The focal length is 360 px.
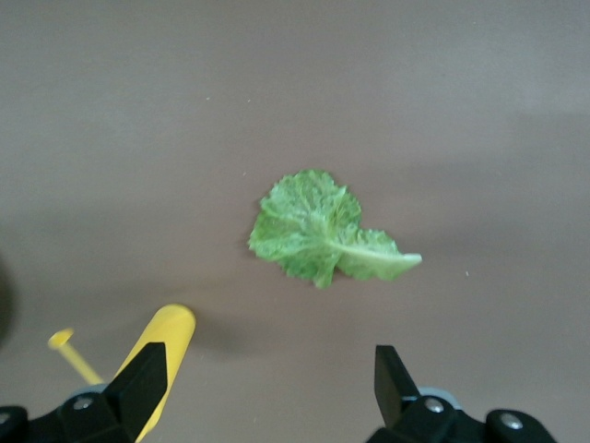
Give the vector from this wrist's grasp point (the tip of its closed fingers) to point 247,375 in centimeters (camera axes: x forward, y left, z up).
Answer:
(26.9, 5.0, -12.5)

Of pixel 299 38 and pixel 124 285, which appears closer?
pixel 299 38

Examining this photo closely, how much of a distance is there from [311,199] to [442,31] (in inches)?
8.29

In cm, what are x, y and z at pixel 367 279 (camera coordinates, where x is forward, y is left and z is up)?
(40.9, -8.0, -6.4)

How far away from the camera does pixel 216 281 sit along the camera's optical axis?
0.399 m

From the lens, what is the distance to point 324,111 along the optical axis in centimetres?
36.1

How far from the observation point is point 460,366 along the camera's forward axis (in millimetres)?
447

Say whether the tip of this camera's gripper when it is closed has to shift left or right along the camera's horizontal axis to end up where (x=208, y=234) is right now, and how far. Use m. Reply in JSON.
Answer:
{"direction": "left", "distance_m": 0.085}

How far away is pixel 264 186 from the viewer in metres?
0.376

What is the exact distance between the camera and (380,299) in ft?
1.366

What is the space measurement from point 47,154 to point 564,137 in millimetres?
542

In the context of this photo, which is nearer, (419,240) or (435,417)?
(435,417)

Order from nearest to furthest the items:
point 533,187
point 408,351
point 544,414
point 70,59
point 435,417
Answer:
1. point 435,417
2. point 70,59
3. point 533,187
4. point 408,351
5. point 544,414

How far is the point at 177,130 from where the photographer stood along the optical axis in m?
0.358

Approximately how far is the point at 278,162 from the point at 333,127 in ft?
0.217

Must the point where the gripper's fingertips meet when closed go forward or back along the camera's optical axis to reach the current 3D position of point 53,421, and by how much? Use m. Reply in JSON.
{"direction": "back", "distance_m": 0.062}

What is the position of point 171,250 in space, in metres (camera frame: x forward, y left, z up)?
(0.388, 0.136, -0.030)

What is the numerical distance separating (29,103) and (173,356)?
0.922 ft

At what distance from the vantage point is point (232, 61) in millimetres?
345

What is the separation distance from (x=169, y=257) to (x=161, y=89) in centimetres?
17.3

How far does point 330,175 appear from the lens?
0.376m

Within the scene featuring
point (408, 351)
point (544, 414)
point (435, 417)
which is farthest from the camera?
point (544, 414)

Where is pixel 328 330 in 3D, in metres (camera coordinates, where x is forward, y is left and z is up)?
(0.423, -0.037, -0.128)

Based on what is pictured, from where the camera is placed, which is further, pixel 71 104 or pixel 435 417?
pixel 71 104

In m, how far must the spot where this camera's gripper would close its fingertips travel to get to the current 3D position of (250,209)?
0.233

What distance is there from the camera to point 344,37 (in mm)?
345

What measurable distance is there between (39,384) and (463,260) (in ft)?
1.707
